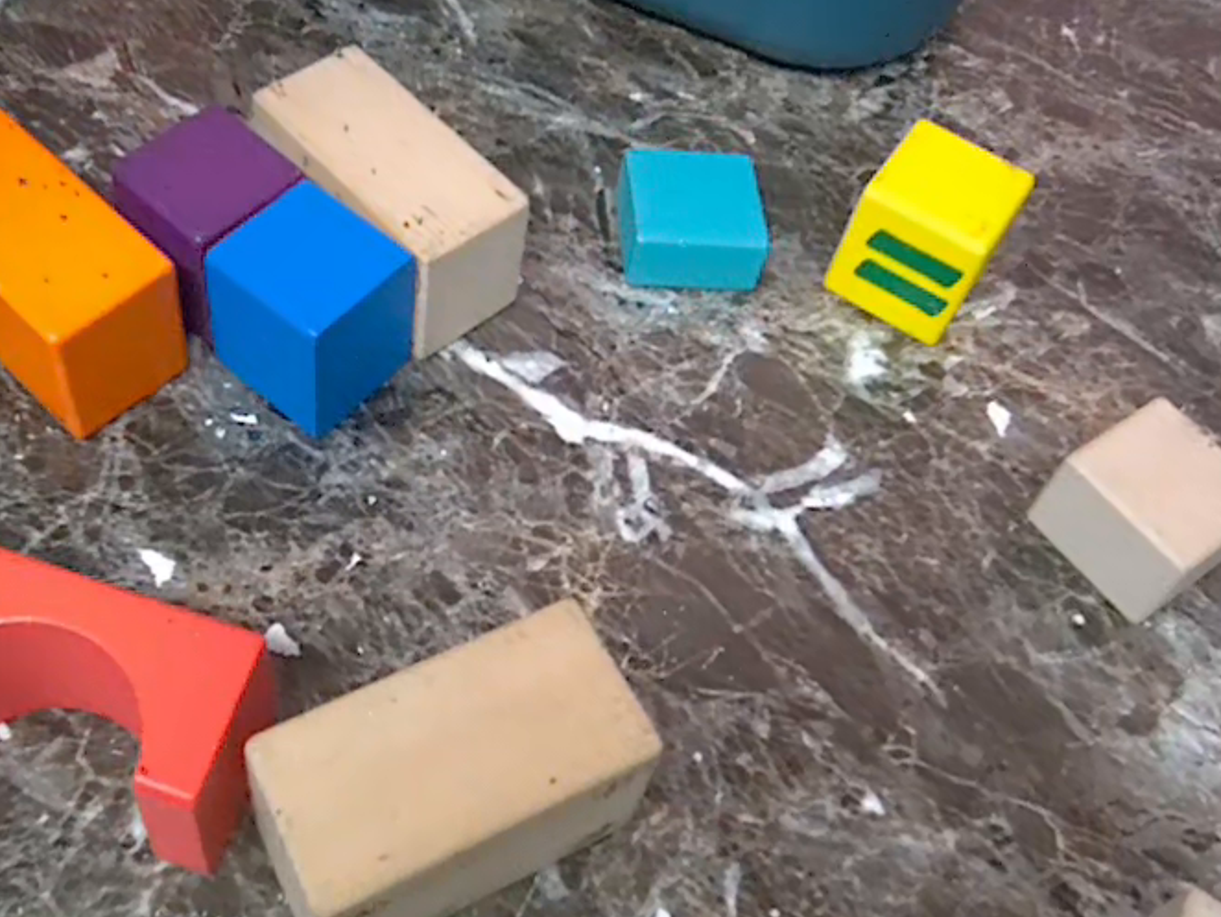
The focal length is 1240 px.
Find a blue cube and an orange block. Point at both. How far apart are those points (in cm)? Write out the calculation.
Blue cube: at (310, 286), depth ≈ 24.1 cm
Orange block: at (52, 279), depth ≈ 23.9 cm
Difference across the image ≈ 5.0 cm
Depth difference = 24.1 - 23.9 = 0.2 cm
Total distance = √(difference across the image² + depth difference²) = √(5.0² + 0.2²) = 5.0 cm
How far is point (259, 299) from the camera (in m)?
0.242
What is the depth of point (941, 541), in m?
0.255
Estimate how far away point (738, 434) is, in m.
0.266
